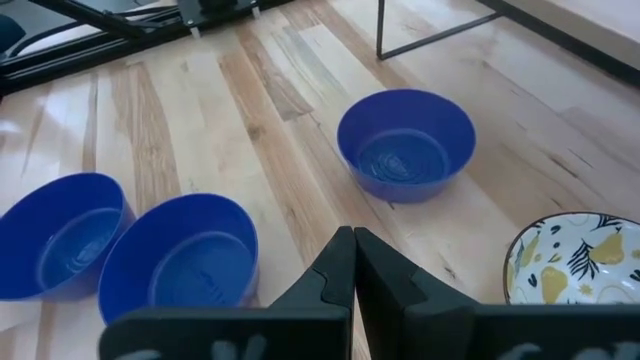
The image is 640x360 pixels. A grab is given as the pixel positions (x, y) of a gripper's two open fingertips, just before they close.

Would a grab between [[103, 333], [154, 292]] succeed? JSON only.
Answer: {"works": true}

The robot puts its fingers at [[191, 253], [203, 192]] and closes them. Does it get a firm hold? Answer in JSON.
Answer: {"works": true}

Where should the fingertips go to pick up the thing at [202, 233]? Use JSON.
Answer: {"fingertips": [[216, 241], [250, 208]]}

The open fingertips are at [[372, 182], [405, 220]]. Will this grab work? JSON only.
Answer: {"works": false, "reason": "slips"}

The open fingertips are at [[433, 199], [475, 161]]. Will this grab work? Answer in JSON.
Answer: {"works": false, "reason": "finger_hits_object"}

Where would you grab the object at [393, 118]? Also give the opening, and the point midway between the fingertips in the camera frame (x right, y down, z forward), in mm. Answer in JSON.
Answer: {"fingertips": [[440, 156], [480, 160]], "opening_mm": 34, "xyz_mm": [125, -20, 292]}

